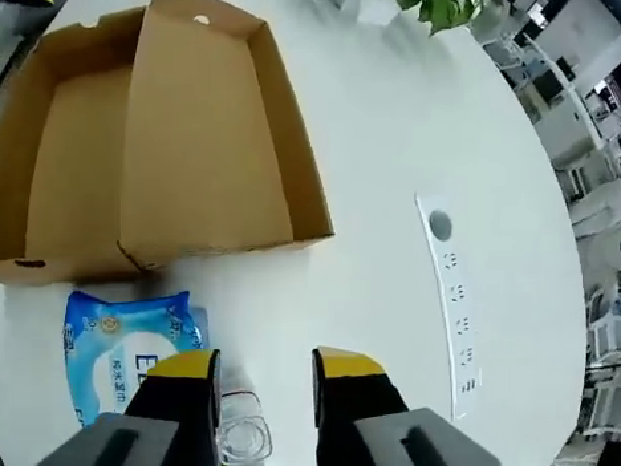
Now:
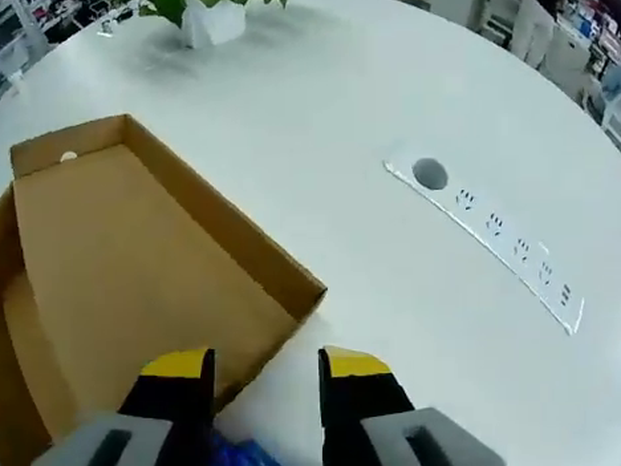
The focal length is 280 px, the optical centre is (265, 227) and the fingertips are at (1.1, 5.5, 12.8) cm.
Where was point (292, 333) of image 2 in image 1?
[286, 243]
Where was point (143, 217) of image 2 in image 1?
[238, 104]
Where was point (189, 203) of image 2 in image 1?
[274, 121]
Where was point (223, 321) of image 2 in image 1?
[246, 211]
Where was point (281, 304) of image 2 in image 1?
[292, 224]
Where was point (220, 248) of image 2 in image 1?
[277, 167]
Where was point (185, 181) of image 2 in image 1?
[283, 102]
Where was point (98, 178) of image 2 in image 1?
[216, 54]
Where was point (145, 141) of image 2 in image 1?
[269, 52]
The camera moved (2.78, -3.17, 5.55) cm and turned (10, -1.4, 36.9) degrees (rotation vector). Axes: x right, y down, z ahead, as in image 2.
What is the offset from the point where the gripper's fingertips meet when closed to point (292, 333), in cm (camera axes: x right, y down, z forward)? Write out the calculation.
Match in image 1: (286, 243)
Lens distortion: too large to triangulate
Depth by eye ≈ 16.5 cm
Right of the camera ≈ 1.7 cm
Down from the camera ≈ 6.6 cm
Offset = (right, down, depth) − fingertips = (1.7, 6.6, 16.5) − (1.1, 5.5, 12.8) = (0.6, 1.1, 3.7) cm
Between the fingers? no
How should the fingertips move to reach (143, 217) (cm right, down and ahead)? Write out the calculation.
Match in image 1: (238, 104)
Lens distortion: small
With the camera's turn undone = (238, 104) rotated by (-10, 1.4, -36.9) degrees = (196, 192)
Shift in x = 196 − 143 = 53 px
Pixels from centre = 196 − 265 = -69 px
Depth = (focal length × move right − pixels from centre × move ahead) ÷ shift = (280 × 2.78 − (-69) × 5.55) ÷ 53 = (778.4 − (-382.95)) ÷ 53 = 1161.35 ÷ 53 = 21.9 cm
Right of the camera ≈ -10.2 cm
Down from the camera ≈ -0.9 cm
Offset = (right, down, depth) − fingertips = (-10.2, -0.9, 21.9) − (1.1, 5.5, 12.8) = (-11.3, -6.4, 9.1) cm
Between the fingers? no
